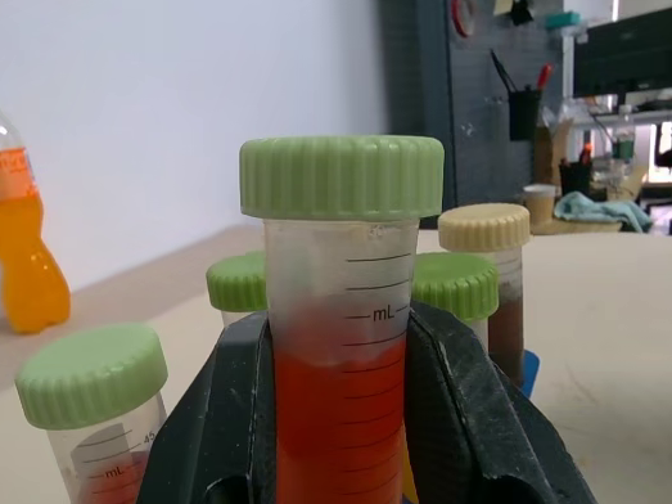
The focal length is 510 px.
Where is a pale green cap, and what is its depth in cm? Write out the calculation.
Location: (97, 373)
Endpoints: (19, 397), (164, 356)
Span in the image = √((164 - 19)² + (397 - 356)²) = 151 px
Actual span ≈ 3.4 cm
Distance from the camera = focal length · actual span / span in the image = 510 · 3.4 / 151 = 11.5 cm
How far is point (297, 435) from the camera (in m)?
0.09
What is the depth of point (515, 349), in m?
0.20
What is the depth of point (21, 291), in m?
0.49
